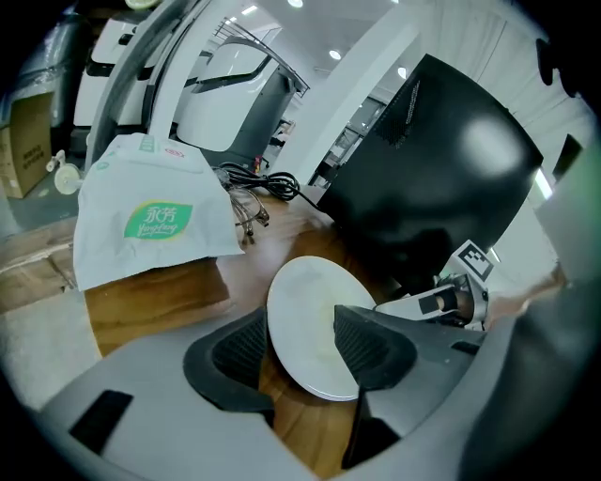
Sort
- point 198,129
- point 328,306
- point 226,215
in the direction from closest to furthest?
point 226,215, point 328,306, point 198,129

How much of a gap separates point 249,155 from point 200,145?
1.366ft

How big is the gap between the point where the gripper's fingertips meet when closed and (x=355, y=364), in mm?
55

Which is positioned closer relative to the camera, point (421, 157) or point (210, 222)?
point (210, 222)

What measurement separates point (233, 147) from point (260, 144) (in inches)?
10.43

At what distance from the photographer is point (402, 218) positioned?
25.9 centimetres

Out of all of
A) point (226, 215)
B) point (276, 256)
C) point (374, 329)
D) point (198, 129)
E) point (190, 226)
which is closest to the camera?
point (374, 329)

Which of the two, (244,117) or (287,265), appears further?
(244,117)

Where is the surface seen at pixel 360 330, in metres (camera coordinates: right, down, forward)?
(0.031, 0.047, 0.063)

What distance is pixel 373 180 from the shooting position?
275 millimetres

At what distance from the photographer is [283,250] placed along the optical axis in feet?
0.641

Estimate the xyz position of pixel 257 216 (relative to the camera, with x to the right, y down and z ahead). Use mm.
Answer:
(-53, -28, 173)

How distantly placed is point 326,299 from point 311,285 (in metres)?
0.024

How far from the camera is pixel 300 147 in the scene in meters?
1.015

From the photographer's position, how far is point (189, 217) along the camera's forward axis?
7.9 cm

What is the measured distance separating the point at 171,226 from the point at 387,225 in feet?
1.108

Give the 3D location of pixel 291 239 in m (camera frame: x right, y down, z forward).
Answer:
(-0.014, 0.000, 0.225)

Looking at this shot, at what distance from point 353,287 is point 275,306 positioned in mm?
90

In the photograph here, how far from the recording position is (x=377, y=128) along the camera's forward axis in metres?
0.243

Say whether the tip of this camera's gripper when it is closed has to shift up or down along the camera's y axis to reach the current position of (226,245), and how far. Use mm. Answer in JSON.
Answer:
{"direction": "up", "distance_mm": 48}

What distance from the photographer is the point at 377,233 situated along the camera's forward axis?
29.2 centimetres

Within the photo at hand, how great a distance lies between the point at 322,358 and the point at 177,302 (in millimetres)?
131

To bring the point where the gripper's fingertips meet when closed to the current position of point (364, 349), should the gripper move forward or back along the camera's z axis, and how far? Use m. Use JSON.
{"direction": "back", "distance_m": 0.052}

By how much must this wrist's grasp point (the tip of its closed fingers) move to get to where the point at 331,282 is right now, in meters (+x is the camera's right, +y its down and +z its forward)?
(0.026, -0.005, 0.043)

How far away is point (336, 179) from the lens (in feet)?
1.030

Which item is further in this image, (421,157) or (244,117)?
(244,117)

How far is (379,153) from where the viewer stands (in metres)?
0.255
